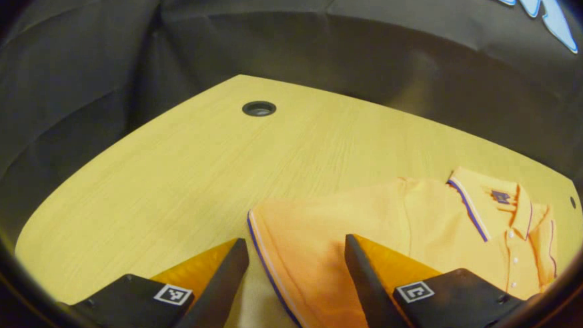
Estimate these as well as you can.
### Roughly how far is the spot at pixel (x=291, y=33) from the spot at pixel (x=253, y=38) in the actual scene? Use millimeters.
104 millimeters

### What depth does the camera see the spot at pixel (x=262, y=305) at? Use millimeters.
121 millimeters

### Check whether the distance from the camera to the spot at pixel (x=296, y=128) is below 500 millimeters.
Yes

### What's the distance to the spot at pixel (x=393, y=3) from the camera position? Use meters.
0.262 meters

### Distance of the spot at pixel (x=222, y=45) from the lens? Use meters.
0.472 meters

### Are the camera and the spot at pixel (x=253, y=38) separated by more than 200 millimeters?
Yes

